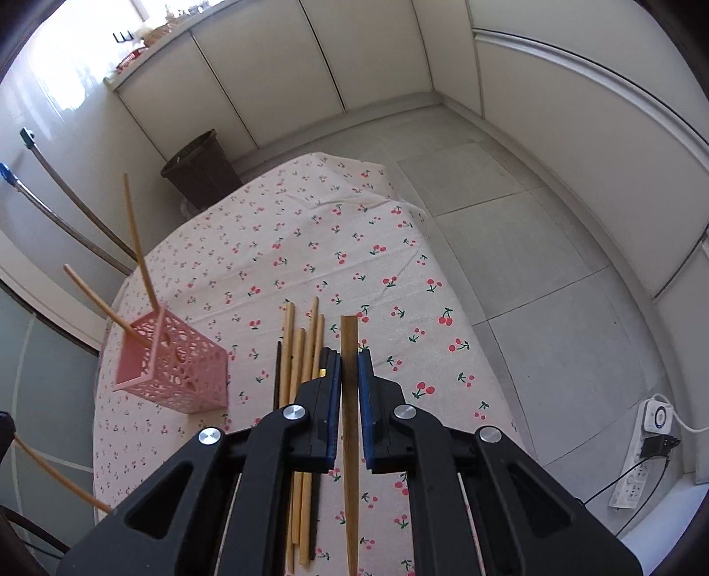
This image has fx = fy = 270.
distance camera to the spot at (403, 281) - 257 mm.
the spot at (137, 389) camera depth - 172 mm.
the spot at (323, 297) depth from viewpoint - 276 mm.
3D dist the spot at (137, 389) to the spot at (309, 127) - 1133 mm.
range to the spot at (504, 409) - 171 mm.
the spot at (504, 409) → the spot at (446, 464) length - 157 mm.
less depth (the spot at (446, 464) vs the spot at (309, 127)) - The spot at (446, 464).
depth reading for the spot at (408, 321) - 234 mm.
